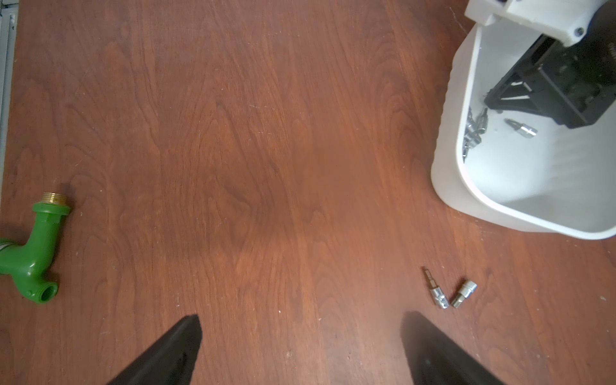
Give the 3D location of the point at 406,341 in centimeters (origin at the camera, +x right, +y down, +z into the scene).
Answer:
(4.3, 5.6, 8.9)

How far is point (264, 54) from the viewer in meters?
0.297

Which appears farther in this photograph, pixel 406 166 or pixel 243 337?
pixel 406 166

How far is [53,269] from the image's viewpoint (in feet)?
0.790

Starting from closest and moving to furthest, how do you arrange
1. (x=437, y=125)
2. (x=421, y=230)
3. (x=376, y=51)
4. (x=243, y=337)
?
1. (x=243, y=337)
2. (x=421, y=230)
3. (x=437, y=125)
4. (x=376, y=51)

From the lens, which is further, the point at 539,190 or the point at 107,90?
the point at 107,90

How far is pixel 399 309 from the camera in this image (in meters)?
0.237

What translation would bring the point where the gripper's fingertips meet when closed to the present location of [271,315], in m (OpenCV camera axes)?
(-0.035, 0.070, 0.139)

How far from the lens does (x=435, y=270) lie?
24.5 cm

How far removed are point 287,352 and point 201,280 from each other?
0.119 meters

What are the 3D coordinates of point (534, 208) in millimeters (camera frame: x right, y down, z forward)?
(272, 12, 254)

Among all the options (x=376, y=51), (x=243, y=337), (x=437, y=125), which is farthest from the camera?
(x=376, y=51)

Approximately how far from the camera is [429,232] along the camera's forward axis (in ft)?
0.832

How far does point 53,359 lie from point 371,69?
1.585 feet

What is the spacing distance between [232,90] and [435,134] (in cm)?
26.9

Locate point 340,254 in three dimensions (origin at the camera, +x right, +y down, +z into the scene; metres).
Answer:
(0.042, 0.062, 0.247)

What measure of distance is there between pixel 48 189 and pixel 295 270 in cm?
30.9

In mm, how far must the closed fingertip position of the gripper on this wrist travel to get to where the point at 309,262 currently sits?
151

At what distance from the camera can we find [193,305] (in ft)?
0.769

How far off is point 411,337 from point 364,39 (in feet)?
1.124

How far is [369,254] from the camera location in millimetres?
248

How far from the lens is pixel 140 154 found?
0.267m

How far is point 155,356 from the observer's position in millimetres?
67

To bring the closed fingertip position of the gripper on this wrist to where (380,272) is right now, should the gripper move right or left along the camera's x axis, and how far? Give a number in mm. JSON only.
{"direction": "right", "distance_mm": 86}

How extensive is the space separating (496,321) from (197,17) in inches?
20.52

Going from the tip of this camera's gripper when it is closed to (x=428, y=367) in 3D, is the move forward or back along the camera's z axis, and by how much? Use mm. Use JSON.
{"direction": "back", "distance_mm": 19}

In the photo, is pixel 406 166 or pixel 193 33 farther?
pixel 193 33
